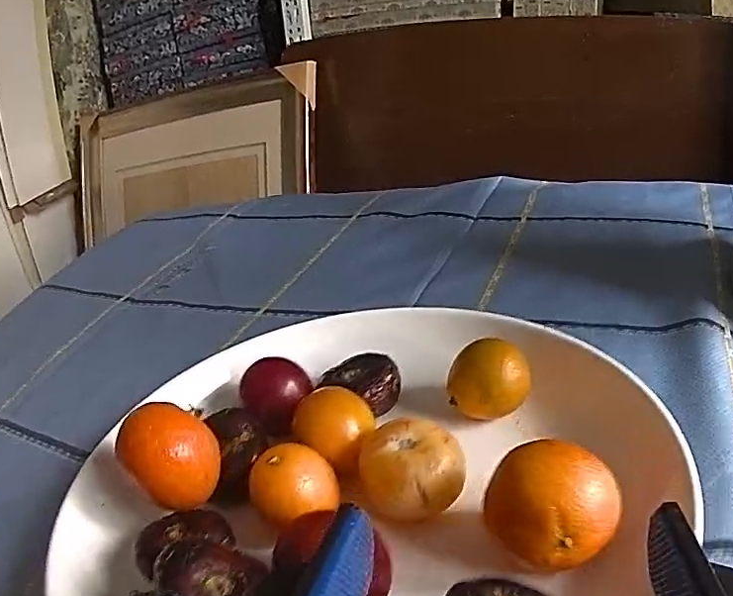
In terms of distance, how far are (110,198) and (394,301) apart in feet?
3.872

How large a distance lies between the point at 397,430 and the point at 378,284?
218 millimetres

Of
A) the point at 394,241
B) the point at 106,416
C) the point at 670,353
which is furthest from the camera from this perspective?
the point at 394,241

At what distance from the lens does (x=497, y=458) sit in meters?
0.252

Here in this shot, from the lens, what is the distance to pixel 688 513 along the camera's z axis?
0.168 m

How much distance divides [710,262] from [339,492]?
1.022 ft

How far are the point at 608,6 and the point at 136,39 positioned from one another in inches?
43.60

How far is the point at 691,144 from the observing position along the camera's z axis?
3.170ft

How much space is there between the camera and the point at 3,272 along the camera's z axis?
1.268 m

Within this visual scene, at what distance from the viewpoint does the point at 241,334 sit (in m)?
0.412

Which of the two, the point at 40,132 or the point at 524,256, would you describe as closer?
the point at 524,256

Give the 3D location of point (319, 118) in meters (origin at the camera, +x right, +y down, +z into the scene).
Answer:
(-0.108, -0.366, 1.216)

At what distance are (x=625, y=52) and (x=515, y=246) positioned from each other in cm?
72.0

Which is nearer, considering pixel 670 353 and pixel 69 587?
pixel 69 587

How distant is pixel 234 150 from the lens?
1233 millimetres

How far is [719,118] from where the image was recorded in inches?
36.52

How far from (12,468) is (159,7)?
131.9 centimetres

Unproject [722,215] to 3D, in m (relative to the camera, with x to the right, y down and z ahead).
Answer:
(0.299, -0.078, 0.454)

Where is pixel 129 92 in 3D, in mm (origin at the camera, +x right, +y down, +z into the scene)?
(-638, -531, 1444)

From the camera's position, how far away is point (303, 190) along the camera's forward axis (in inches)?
47.00

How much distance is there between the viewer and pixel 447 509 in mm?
231

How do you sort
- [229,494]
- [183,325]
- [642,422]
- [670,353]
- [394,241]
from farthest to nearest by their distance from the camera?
[394,241] → [183,325] → [670,353] → [229,494] → [642,422]

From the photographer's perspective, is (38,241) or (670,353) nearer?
(670,353)
